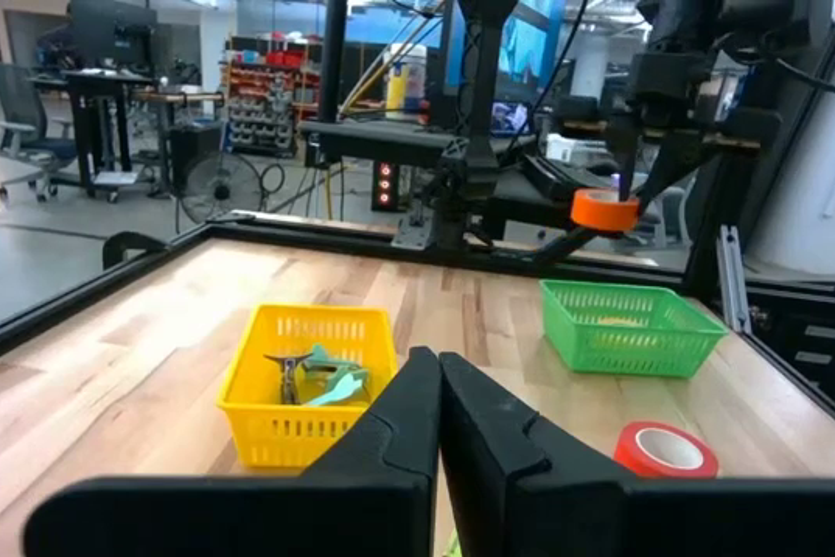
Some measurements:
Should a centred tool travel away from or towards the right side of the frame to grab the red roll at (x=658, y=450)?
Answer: towards
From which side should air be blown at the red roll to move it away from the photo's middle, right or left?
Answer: left
